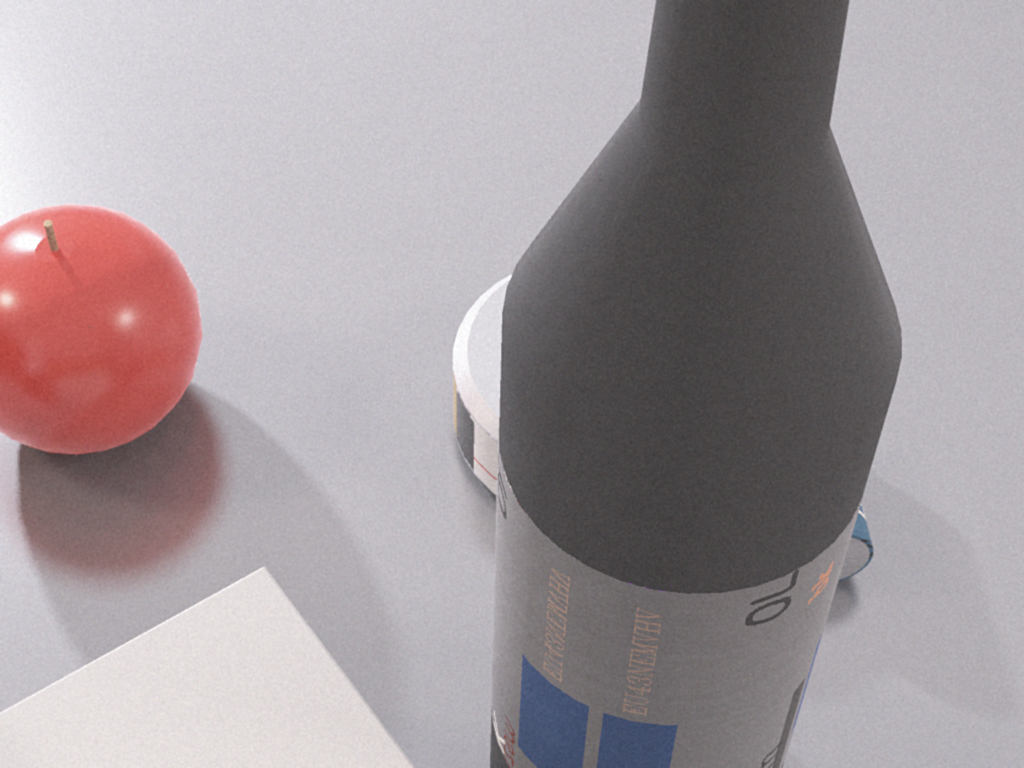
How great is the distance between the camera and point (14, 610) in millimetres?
513

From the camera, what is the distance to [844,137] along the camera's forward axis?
647 millimetres

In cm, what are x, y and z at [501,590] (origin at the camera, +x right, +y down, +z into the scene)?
(-0.2, 4.5, 39.4)

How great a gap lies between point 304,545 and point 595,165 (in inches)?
9.56

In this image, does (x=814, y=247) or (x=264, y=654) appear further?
(x=264, y=654)

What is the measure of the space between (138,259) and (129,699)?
145mm

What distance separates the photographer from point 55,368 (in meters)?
0.500

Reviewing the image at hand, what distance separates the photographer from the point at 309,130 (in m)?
0.643

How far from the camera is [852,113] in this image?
0.656 metres

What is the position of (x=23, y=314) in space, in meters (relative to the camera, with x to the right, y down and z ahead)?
(-0.136, -0.019, 0.499)

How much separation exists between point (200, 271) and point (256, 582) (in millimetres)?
182

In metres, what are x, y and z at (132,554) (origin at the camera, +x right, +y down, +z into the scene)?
(-0.112, 0.050, 0.526)

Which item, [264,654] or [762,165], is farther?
[264,654]

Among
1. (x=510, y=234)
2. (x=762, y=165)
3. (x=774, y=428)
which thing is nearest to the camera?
(x=762, y=165)

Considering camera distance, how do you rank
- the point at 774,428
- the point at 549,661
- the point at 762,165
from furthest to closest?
the point at 549,661 > the point at 774,428 > the point at 762,165

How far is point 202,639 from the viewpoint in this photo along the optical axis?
1.421 feet

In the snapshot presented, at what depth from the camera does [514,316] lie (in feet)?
1.095

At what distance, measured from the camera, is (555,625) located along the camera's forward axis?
1.217 ft

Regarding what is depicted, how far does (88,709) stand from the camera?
420 mm

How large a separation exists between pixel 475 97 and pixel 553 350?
35.1cm

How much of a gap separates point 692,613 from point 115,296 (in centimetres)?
22.5

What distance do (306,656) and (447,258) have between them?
8.14 inches

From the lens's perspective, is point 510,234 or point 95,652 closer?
point 95,652
